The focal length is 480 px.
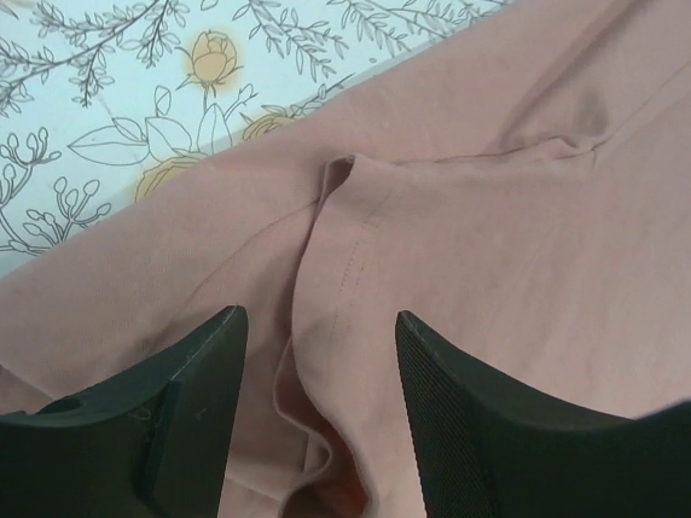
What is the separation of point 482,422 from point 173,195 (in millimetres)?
123

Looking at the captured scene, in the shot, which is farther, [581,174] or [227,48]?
[581,174]

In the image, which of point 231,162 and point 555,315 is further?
point 555,315

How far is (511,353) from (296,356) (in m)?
0.113

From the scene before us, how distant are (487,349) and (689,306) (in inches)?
5.48

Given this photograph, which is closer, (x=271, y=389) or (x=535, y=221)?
(x=271, y=389)

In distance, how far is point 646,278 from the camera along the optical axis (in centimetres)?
26.1

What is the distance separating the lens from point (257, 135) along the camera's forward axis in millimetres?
180

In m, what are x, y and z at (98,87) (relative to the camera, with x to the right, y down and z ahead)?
(-0.085, -0.059, 0.159)

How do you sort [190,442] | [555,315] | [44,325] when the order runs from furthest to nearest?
[555,315], [44,325], [190,442]

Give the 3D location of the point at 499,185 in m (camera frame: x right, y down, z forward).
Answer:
(0.065, -0.031, 0.205)

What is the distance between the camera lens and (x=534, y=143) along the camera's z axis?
21.6cm

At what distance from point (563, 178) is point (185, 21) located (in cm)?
17.0

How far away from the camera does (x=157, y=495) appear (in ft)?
0.235

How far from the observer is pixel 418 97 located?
0.635 ft

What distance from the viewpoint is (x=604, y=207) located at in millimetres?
247

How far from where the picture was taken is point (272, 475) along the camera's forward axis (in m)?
0.177

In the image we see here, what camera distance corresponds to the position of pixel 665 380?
272 millimetres

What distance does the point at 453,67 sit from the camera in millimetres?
200

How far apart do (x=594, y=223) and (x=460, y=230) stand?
8.6 cm

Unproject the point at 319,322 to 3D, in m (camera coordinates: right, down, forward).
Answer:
(-0.010, 0.024, 0.179)

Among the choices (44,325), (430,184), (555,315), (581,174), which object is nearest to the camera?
(44,325)

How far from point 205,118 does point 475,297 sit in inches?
5.43
